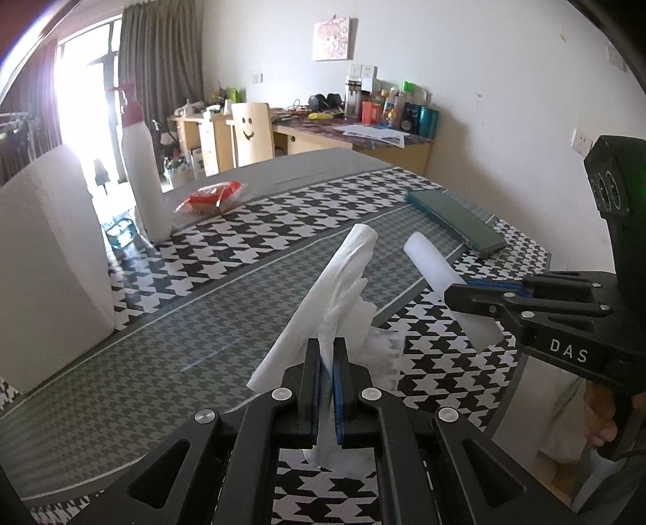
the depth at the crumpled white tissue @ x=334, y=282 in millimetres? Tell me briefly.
The crumpled white tissue @ x=334, y=282 sits about 137 mm away.
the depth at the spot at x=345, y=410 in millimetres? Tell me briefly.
The spot at x=345, y=410 sits about 71 mm away.
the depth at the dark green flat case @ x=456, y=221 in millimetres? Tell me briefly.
The dark green flat case @ x=456, y=221 sits about 292 mm away.
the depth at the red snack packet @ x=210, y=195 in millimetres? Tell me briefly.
The red snack packet @ x=210, y=195 sits about 280 mm away.
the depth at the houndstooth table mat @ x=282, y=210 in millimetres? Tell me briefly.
The houndstooth table mat @ x=282, y=210 sits about 295 mm away.
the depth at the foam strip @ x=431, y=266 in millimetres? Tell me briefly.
The foam strip @ x=431, y=266 sits about 159 mm away.
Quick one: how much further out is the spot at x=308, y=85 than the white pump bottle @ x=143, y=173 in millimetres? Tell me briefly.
The spot at x=308, y=85 is farther by 1028 mm.
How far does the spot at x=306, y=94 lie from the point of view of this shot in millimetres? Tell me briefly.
The spot at x=306, y=94 sits about 1268 mm away.
